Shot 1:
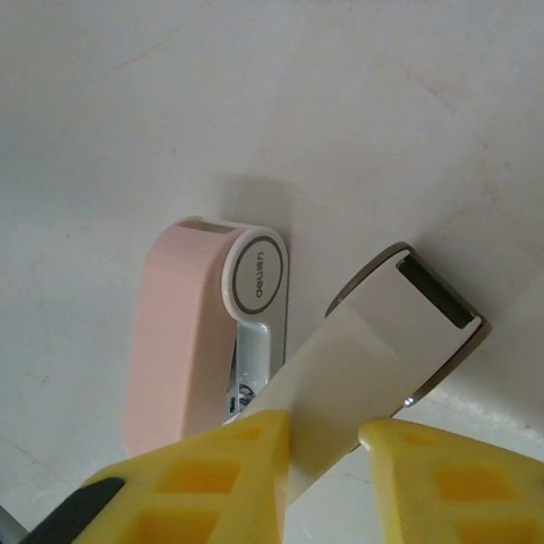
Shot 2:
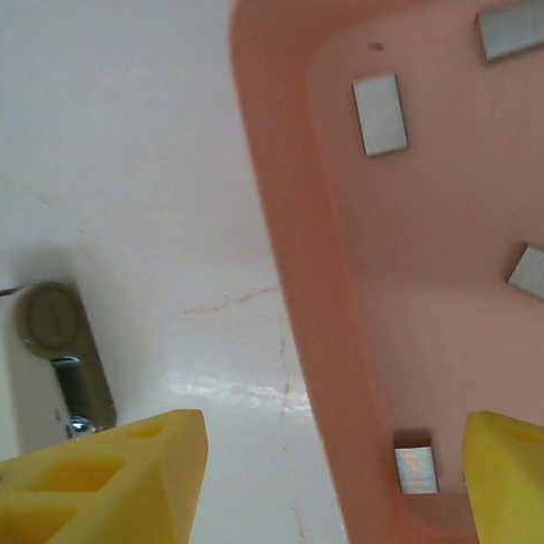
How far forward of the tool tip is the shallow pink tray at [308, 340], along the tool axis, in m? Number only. 0.016
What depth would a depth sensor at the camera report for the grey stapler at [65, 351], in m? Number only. 0.150
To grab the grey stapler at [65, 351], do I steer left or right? left
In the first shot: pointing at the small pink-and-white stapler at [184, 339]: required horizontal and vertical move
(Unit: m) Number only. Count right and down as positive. -0.036, -0.010
